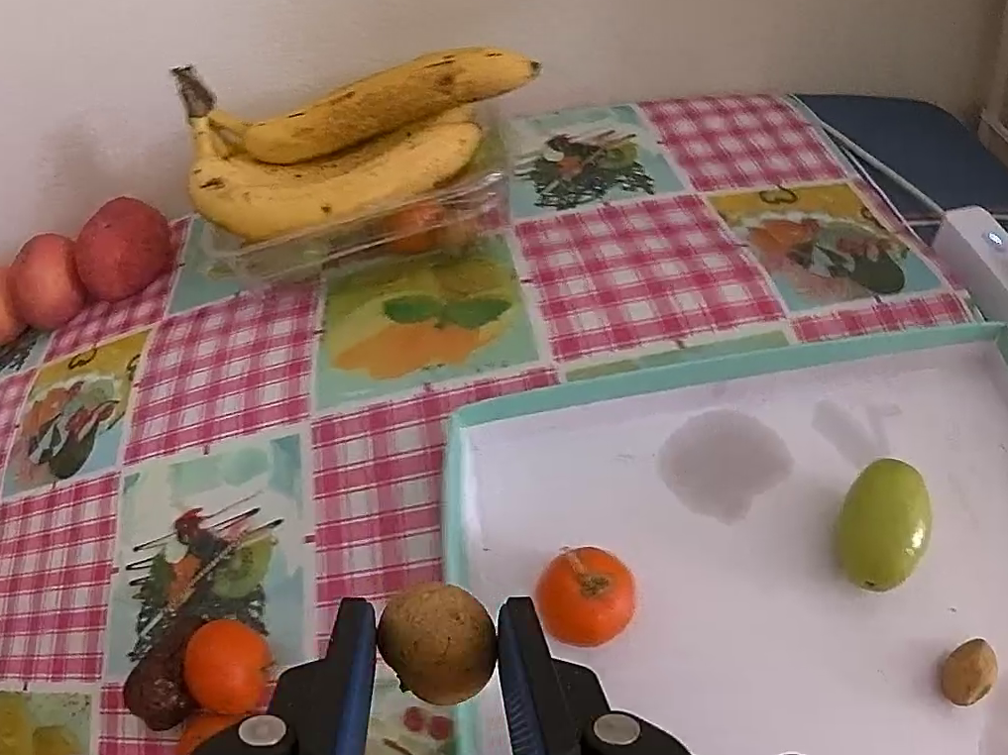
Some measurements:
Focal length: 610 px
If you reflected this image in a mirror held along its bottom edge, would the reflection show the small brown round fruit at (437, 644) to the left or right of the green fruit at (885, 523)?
Left
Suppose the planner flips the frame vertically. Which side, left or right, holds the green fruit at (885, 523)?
Right
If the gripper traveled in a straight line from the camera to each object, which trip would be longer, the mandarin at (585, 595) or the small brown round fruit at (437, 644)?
The mandarin
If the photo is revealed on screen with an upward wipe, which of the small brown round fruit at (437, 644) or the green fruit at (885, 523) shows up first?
The small brown round fruit
